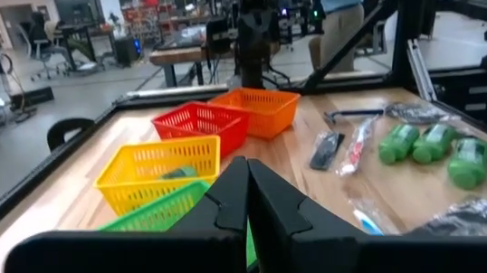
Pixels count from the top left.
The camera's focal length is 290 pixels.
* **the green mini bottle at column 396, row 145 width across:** 4.1 centimetres
